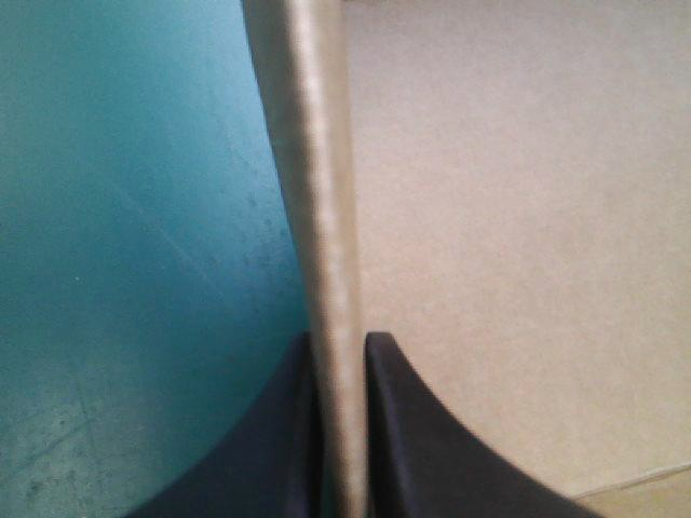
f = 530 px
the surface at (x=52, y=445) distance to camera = 0.268 metres
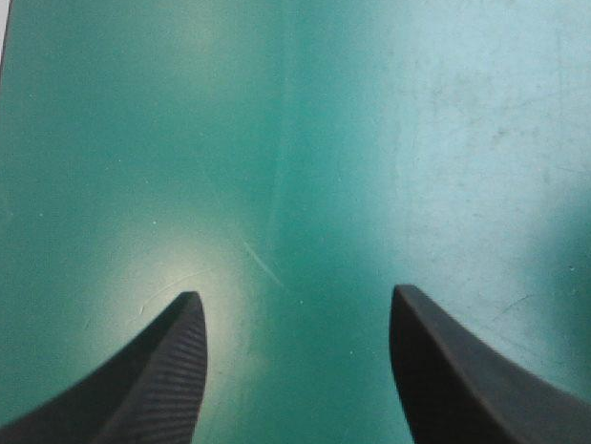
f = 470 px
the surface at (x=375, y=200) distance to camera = 0.273 metres
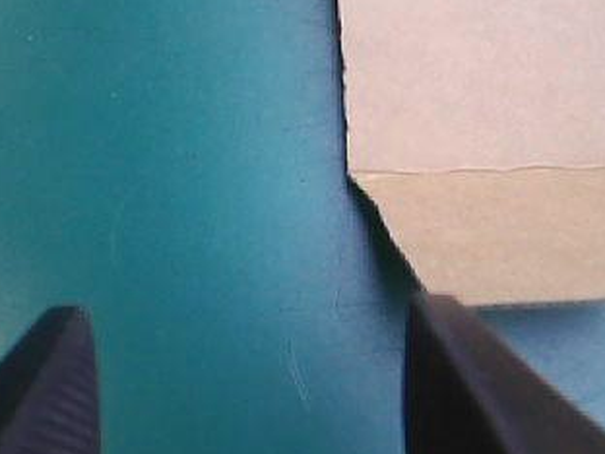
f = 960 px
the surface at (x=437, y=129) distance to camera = 0.330 metres
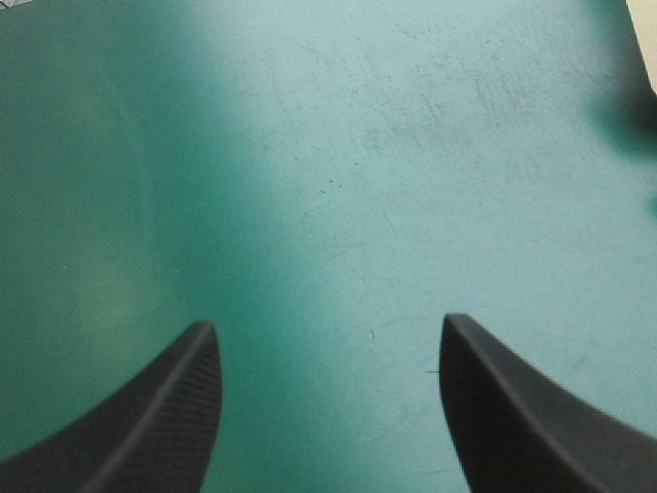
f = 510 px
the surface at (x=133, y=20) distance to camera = 0.632 metres
